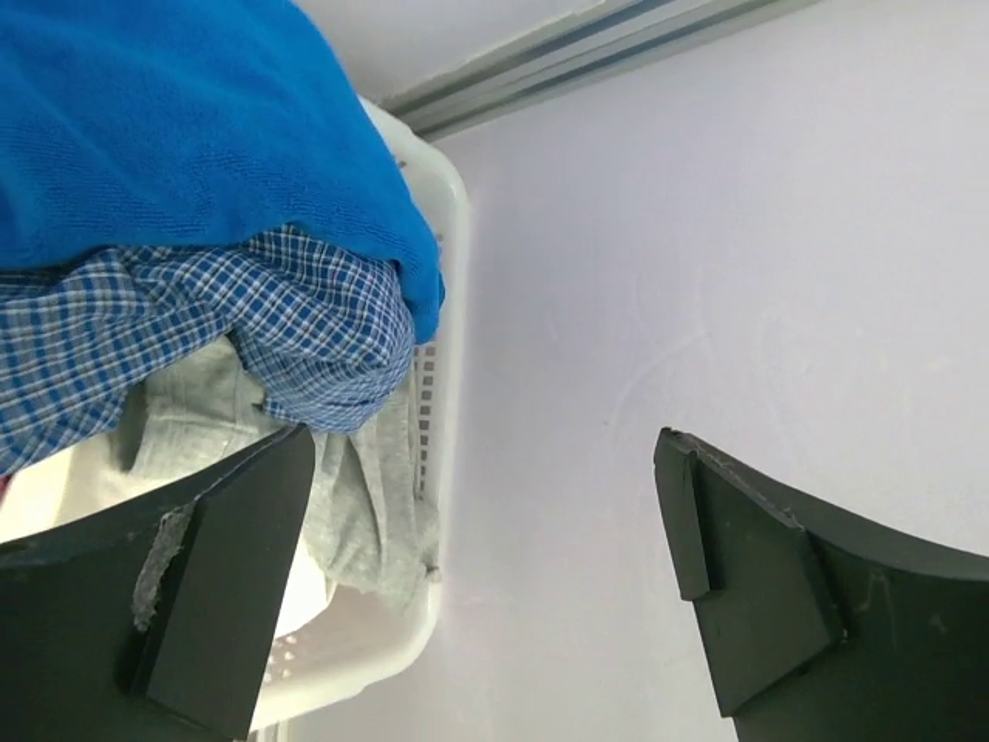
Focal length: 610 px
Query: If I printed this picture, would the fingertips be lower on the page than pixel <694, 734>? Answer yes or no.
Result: no
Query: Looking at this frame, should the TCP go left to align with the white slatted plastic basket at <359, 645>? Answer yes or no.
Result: yes
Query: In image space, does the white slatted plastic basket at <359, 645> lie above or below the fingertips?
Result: below
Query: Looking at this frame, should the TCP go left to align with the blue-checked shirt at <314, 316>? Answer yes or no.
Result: yes
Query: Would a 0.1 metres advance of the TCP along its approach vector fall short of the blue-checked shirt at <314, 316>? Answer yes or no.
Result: no
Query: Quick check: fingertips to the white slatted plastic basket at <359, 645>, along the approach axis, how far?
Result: 26 millimetres
